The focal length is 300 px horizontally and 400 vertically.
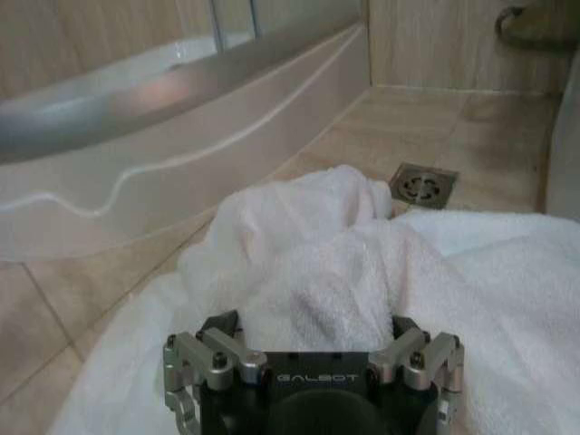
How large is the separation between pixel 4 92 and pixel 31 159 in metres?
0.640

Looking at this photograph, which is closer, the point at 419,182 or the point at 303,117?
the point at 419,182

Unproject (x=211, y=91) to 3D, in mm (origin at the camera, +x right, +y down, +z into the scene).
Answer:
(-146, -173, 521)

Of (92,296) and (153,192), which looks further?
(153,192)

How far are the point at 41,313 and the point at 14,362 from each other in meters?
0.071

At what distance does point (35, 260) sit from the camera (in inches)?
22.05

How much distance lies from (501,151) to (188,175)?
58.4 cm

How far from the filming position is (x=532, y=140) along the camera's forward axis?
564 millimetres

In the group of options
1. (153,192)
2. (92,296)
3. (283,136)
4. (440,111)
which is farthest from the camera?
(440,111)

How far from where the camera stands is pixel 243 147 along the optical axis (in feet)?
1.859

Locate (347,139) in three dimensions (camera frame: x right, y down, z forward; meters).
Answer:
(0.125, -0.144, 0.690)

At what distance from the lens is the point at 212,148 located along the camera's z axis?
537 millimetres

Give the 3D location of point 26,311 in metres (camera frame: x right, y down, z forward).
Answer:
(-0.433, 0.109, 0.473)

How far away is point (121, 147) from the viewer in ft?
1.602

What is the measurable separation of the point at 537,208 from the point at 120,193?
668 millimetres

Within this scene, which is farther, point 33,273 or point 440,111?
point 440,111

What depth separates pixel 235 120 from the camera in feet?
1.798

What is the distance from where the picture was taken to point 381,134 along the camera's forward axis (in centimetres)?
68.1

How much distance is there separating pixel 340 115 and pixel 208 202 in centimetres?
39.7

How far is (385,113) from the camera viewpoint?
0.742 metres

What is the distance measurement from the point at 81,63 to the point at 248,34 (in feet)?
2.763

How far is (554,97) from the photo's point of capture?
0.639 m

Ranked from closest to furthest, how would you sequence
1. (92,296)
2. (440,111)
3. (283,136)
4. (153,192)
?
(92,296) < (153,192) < (283,136) < (440,111)
